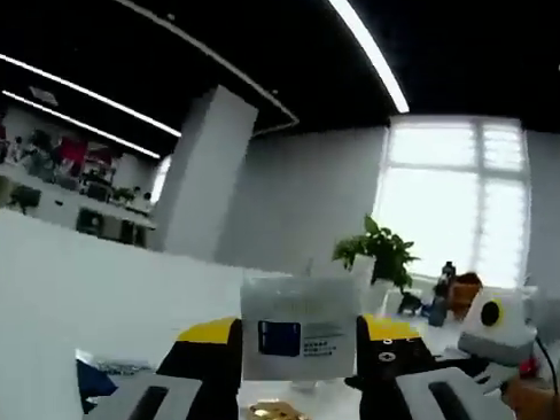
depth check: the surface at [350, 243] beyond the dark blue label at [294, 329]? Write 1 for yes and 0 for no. 1
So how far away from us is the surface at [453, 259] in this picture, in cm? 189 cm from the camera.
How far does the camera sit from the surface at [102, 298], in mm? About 301 mm.
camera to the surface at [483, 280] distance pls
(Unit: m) Its depth is about 1.63 m.
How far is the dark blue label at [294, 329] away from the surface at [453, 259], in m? They're about 2.48 m apart.
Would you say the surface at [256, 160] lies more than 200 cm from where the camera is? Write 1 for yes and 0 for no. 1
